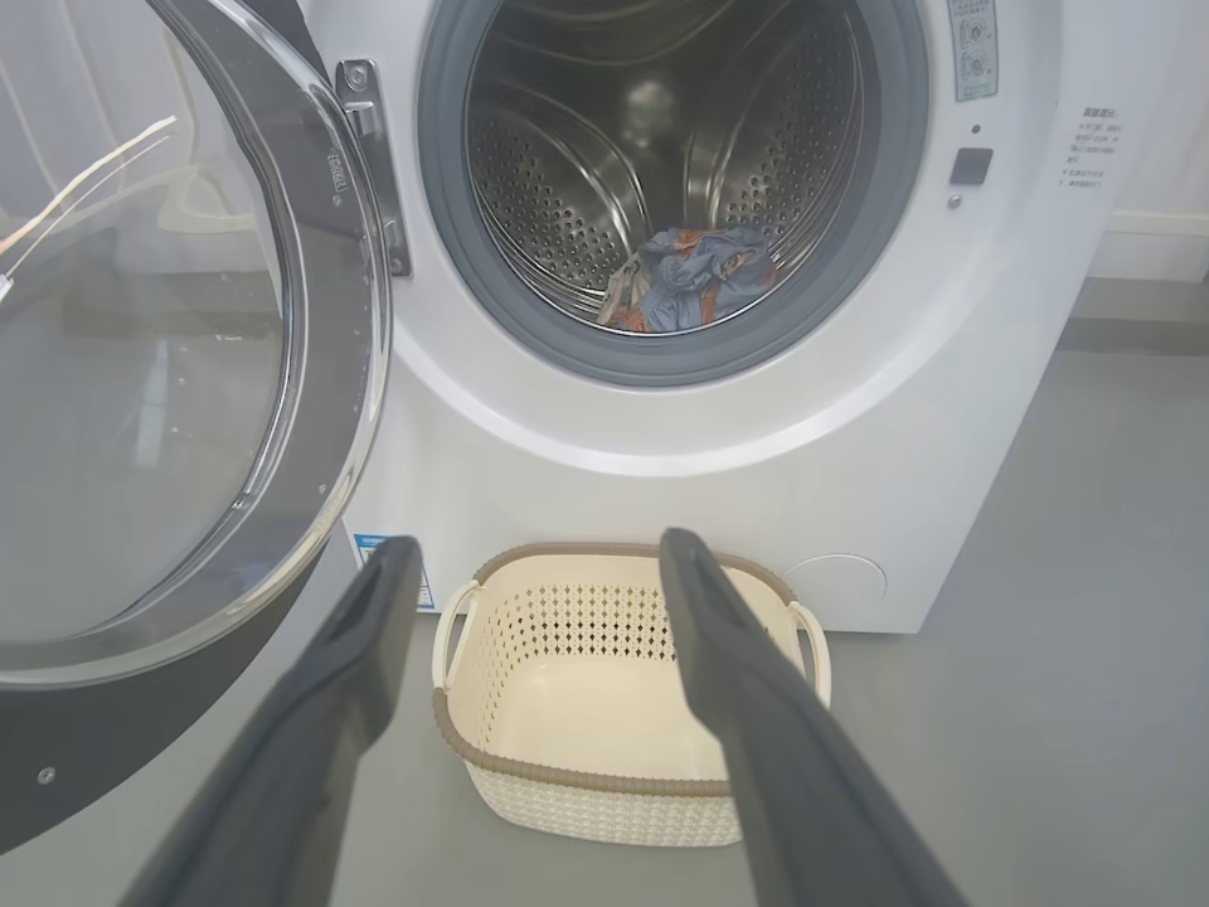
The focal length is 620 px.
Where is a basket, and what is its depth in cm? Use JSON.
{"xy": [572, 616], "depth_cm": 59.2}
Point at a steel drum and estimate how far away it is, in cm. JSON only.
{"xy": [558, 163], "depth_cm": 68.4}
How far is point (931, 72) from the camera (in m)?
0.352
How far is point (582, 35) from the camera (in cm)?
61.0
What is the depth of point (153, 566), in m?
0.285
